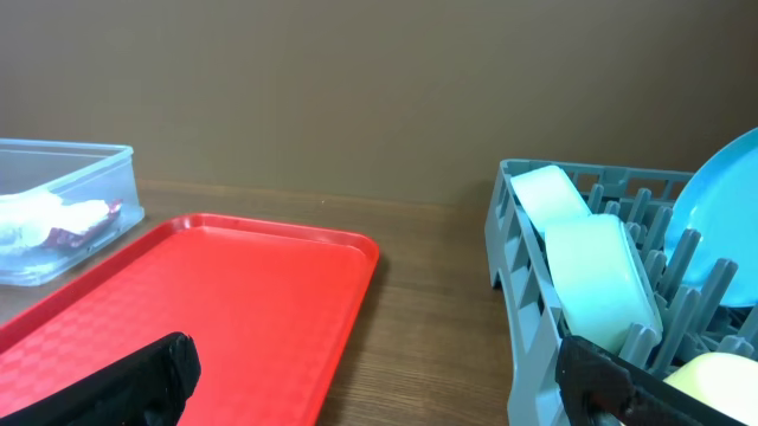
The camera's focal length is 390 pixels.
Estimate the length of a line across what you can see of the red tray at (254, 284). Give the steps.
Actual size: about 30.6 cm
Opposite edges: (26, 311), (351, 326)
Apparent size = sqrt((351 - 26)^2 + (326 - 311)^2) = 325 px
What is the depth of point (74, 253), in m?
0.452
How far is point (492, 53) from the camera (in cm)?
52.0
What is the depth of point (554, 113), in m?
0.540
